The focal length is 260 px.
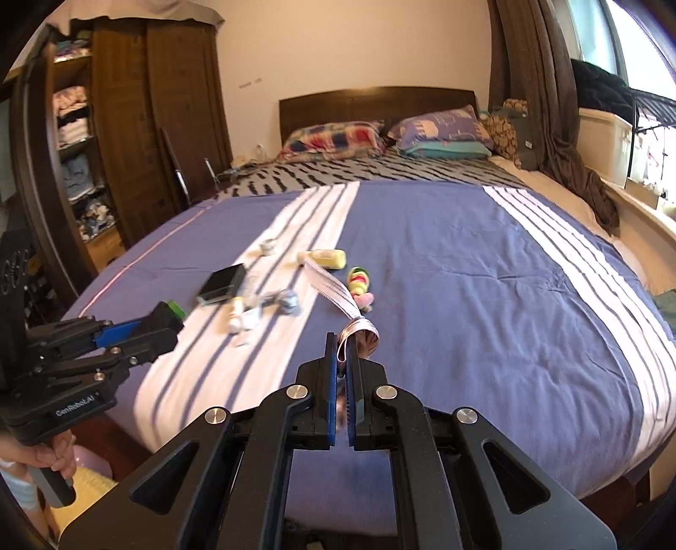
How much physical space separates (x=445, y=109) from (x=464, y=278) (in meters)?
1.688

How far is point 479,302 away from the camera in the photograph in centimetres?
31.7

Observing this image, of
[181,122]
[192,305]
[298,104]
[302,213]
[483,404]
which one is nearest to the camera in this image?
[483,404]

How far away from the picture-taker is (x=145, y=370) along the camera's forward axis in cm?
27.4

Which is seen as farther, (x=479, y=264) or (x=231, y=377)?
(x=479, y=264)

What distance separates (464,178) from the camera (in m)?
0.939

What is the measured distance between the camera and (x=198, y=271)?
491 millimetres

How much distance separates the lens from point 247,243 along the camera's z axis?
569mm

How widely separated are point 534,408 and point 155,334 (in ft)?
1.081

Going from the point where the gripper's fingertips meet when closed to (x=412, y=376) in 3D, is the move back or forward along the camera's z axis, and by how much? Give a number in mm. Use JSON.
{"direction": "forward", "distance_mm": 108}

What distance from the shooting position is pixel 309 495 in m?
0.171

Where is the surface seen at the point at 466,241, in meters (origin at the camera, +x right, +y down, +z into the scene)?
(0.257, -0.074, 0.472)

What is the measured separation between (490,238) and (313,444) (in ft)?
1.773

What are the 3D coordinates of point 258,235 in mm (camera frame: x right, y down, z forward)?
(-192, -106, 609)

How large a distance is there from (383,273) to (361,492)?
0.996 feet

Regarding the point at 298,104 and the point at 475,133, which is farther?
the point at 298,104

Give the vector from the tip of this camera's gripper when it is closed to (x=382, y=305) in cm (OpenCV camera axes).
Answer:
(5.8, -0.2, 20.4)

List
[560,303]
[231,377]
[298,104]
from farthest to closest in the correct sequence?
[298,104], [560,303], [231,377]

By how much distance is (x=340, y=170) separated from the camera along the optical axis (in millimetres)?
1197

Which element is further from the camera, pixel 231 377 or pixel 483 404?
pixel 231 377

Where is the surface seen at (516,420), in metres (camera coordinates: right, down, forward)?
(0.168, 0.132, 0.175)

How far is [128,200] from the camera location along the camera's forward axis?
3.735 ft

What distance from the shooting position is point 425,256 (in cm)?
43.2

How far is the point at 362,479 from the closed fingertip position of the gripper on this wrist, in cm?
13.9

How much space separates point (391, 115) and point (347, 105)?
326mm

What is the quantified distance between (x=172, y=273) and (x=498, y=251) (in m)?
0.689

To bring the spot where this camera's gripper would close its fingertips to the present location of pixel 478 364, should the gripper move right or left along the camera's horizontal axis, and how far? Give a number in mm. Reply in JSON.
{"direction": "right", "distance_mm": 146}
